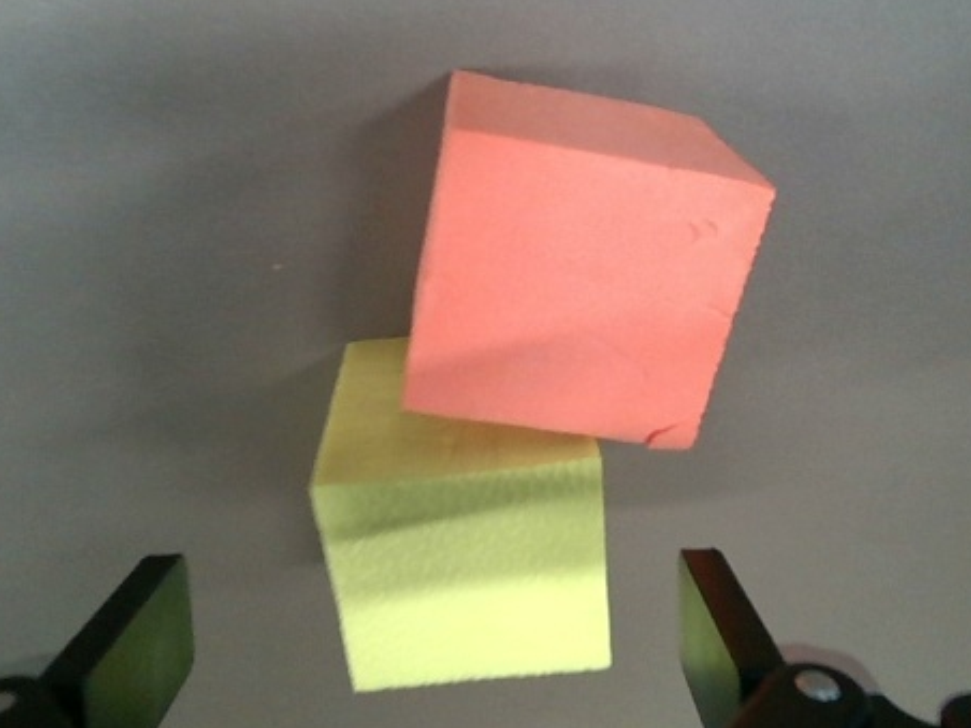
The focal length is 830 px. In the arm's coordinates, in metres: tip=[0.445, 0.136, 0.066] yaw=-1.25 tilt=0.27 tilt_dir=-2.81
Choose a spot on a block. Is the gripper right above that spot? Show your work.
Block: at (458, 527)
Going straight down, the gripper lands at: (437, 533)
Error right in the image ~ 0.004 m
Error up in the image ~ 0.002 m
Image right, in the arm's axes = (cos(yaw), sin(yaw)) = (cos(-1.25), sin(-1.25)) = (0.315, -0.949)
Image up, in the arm's axes = (-sin(yaw), cos(yaw)) = (0.949, 0.315)
Move = error right * image right + error up * image up = 0.004 * (0.315, -0.949) + 0.002 * (0.949, 0.315) = (0.003, -0.003) m
Target = tip + move = (0.445, 0.136) + (0.003, -0.003) = (0.448, 0.133) m
Length of the move = sqrt(0.003**2 + (-0.003)**2) = 0.004 m
Lined up (within 0.02 m)? 0.004 < 0.02, so yes
